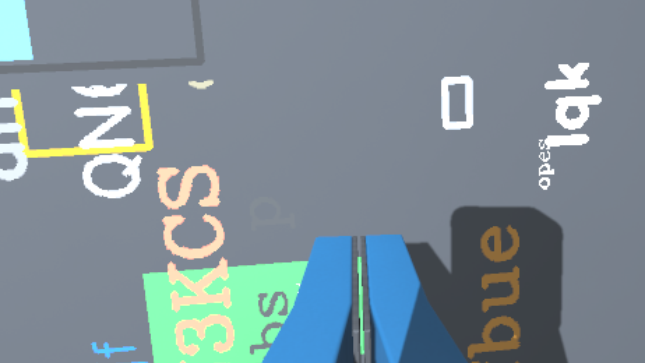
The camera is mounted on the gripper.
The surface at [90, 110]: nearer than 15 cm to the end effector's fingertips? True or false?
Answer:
True
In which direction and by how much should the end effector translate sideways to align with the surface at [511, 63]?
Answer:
Right 5.3 cm
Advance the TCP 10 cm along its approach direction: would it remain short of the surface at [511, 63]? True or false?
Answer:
False
